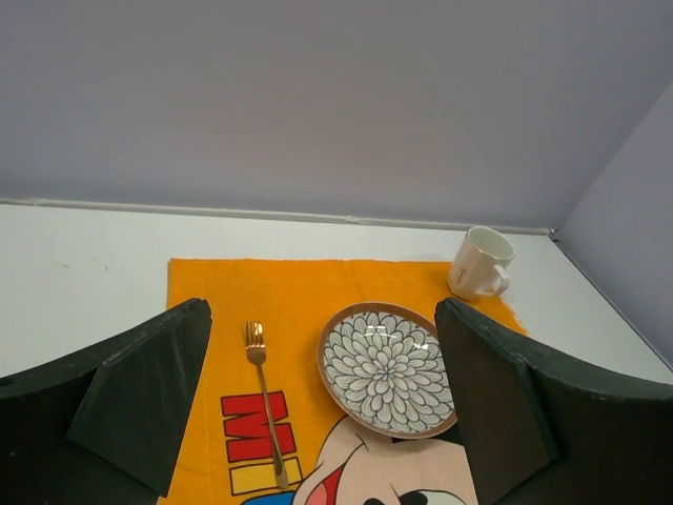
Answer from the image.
> the depth at the plate at [384, 370]?
0.554m
> What is the Euclidean distance between the plate at [384, 370] and the spot at pixel [198, 422]?
0.242m
> Give me the direct distance from the spot at pixel [657, 95] to the placemat at [315, 284].
0.767m
